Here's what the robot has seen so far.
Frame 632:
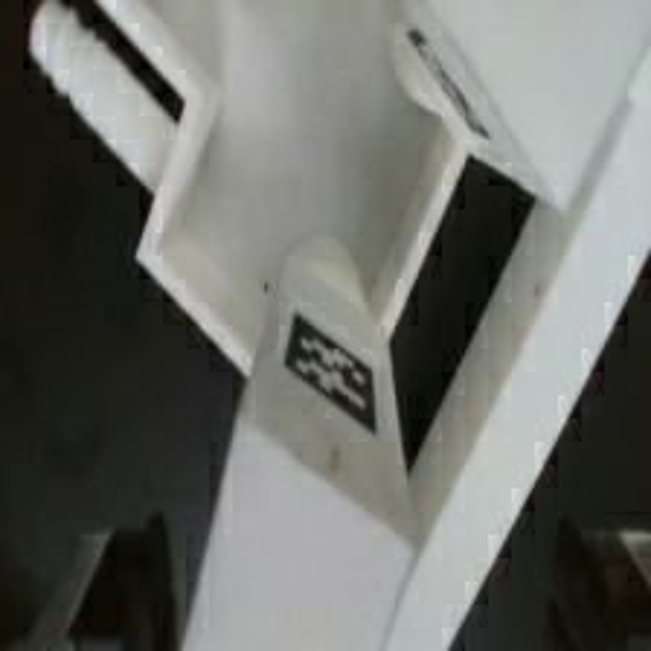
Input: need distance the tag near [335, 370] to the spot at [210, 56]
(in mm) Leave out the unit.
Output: 88
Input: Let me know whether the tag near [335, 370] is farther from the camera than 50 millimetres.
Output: yes
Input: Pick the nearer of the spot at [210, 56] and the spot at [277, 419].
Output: spot at [277, 419]
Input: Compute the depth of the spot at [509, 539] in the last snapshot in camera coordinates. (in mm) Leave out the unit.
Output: 185
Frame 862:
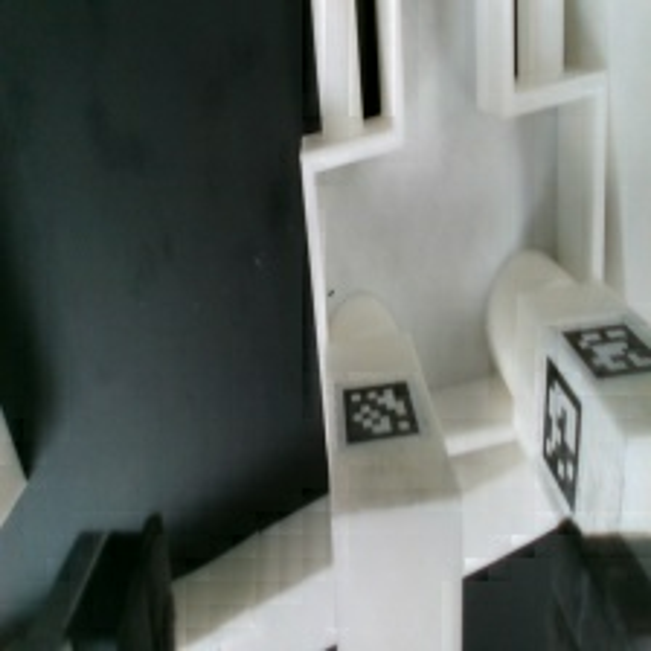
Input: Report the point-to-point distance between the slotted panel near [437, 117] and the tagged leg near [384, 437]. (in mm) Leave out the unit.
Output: 84
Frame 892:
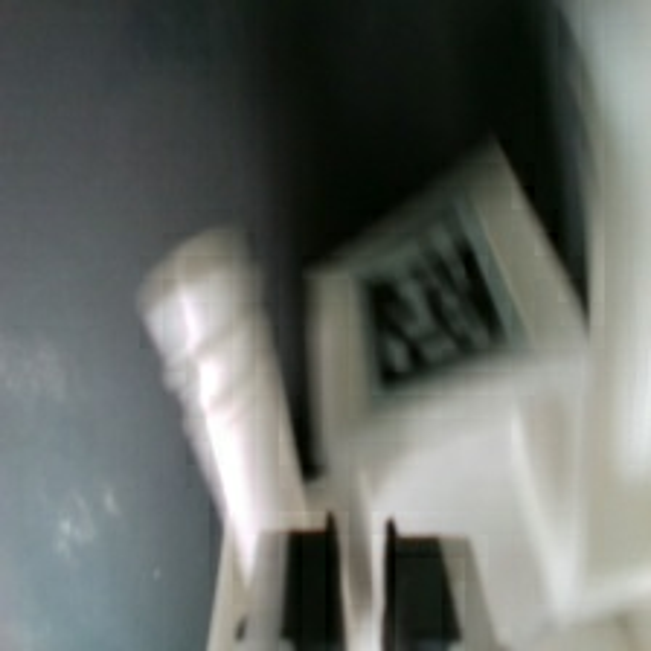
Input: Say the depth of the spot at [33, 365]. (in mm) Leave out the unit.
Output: 102
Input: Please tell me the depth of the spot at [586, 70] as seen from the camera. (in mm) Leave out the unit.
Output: 85
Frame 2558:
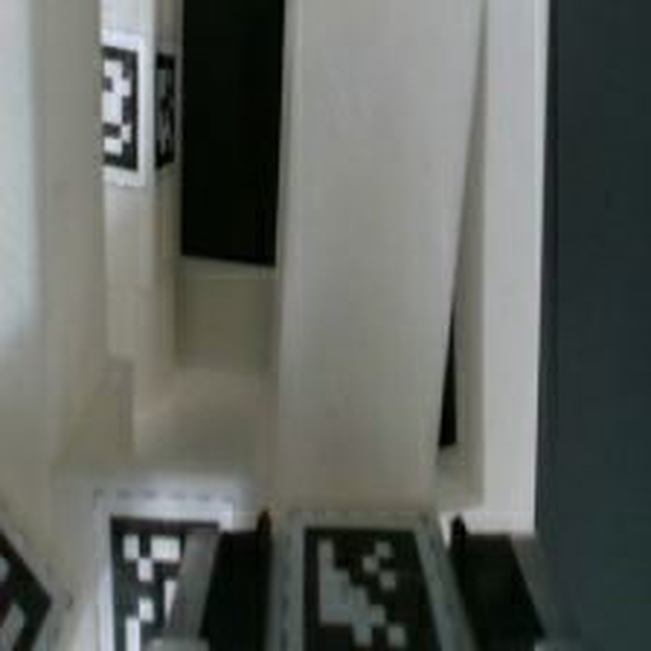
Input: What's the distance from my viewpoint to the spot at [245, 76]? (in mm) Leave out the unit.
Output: 173
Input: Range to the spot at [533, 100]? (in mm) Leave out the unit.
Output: 151
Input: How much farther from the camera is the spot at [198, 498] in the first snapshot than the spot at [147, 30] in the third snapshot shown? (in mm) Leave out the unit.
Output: 99
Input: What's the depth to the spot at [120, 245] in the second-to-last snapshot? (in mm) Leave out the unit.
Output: 95
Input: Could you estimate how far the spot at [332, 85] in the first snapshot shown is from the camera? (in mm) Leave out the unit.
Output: 155
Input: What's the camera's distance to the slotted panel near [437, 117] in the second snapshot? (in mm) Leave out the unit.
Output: 174
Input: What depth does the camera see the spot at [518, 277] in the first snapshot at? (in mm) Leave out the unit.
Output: 156
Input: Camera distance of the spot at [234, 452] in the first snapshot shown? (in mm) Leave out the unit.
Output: 73
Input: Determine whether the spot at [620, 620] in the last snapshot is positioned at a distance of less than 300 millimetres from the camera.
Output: yes
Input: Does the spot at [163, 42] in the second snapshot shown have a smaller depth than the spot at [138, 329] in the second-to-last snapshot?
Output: no
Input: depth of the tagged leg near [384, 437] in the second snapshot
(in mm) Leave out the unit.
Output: 122
